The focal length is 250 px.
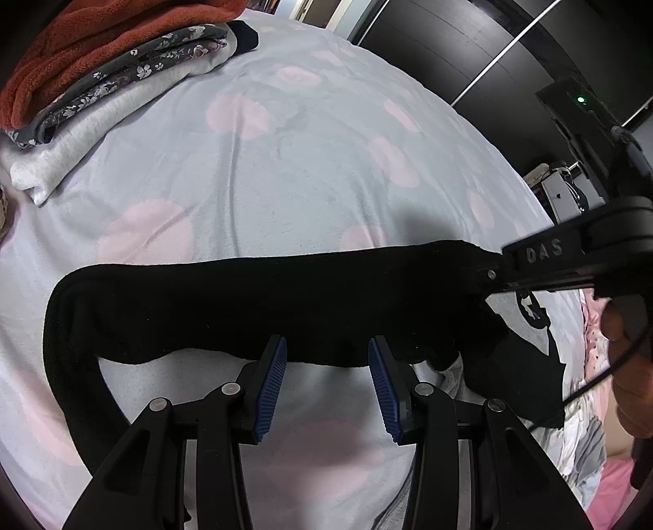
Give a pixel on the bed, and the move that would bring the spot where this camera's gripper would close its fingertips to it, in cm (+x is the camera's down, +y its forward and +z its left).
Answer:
(306, 155), offset (-14.8, 8.3, 1.8)

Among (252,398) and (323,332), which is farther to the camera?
(323,332)

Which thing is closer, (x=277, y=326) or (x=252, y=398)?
(x=252, y=398)

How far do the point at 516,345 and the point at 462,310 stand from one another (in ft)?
0.342

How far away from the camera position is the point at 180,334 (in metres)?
0.126

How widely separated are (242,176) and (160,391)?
6.55 inches

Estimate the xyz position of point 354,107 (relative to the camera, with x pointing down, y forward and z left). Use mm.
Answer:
(-227, 280, -38)

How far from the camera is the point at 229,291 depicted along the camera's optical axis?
0.142 metres

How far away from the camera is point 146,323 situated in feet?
0.385

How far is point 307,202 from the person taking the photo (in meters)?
0.193

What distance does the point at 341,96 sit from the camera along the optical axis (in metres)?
0.283

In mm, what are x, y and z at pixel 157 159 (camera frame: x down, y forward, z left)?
(-101, 163, 145)

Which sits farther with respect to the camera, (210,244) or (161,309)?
(210,244)

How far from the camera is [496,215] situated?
30.9 centimetres

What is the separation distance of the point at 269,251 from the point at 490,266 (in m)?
0.150

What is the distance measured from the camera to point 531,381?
199 mm

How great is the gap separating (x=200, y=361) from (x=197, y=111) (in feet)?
0.788

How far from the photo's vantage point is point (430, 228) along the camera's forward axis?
23.3 cm
